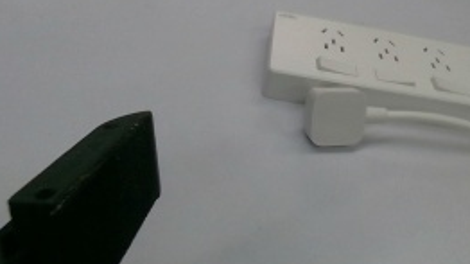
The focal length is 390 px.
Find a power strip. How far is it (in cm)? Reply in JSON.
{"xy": [415, 72], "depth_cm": 29.7}
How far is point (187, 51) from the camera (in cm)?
30.4
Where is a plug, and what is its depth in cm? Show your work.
Position in the image: (336, 105)
Edge pixels: (305, 117), (365, 117)
Span in pixels = 365 − 305 = 60 px
Real span ≈ 3.8 cm
Depth = focal length × real span / span in pixels = 390 × 3.8 / 60 = 24.7 cm
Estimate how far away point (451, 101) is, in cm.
27.9
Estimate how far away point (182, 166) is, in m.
0.22
